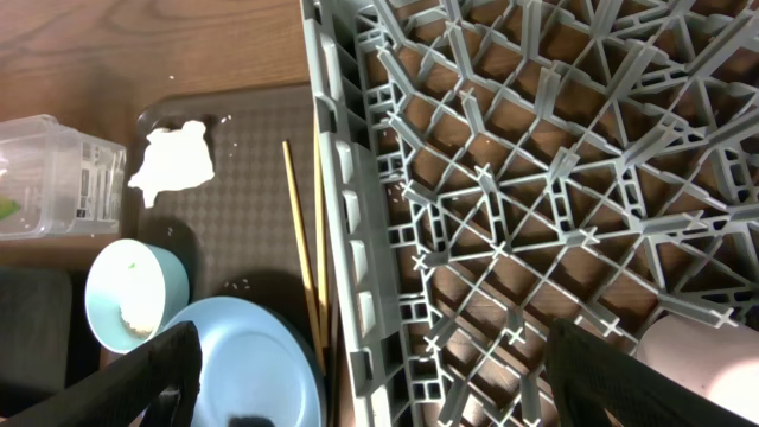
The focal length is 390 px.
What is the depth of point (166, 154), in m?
0.452
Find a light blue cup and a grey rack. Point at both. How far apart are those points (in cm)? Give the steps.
Light blue cup: at (127, 256), depth ≈ 42.9 cm
Grey rack: at (662, 77), depth ≈ 28.7 cm
Difference across the image ≈ 51.7 cm
Depth difference = 42.9 − 28.7 = 14.2 cm
Total distance = √(difference across the image² + depth difference²) = √(51.7² + 14.2²) = 53.6 cm
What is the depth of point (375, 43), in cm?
37.2
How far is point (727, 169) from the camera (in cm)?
26.6
